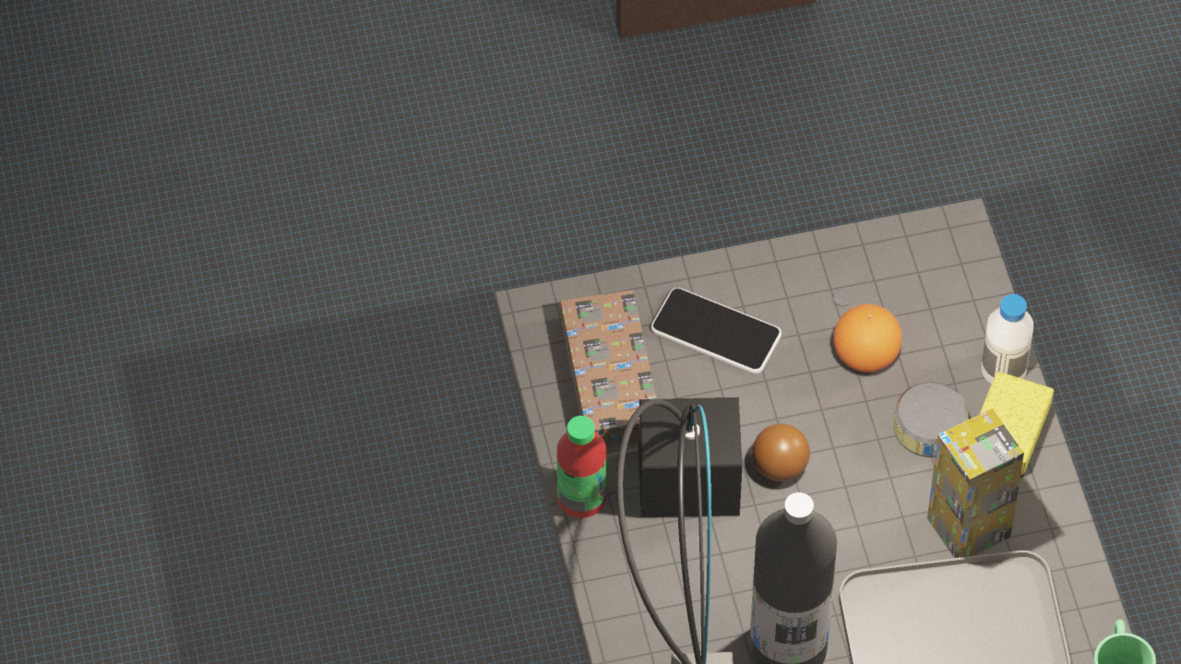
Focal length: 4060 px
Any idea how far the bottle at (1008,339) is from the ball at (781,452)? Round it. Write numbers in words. thirty centimetres
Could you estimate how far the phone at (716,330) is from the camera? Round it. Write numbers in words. four hundred seventy-eight centimetres
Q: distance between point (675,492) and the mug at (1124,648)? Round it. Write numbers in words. fifty-four centimetres
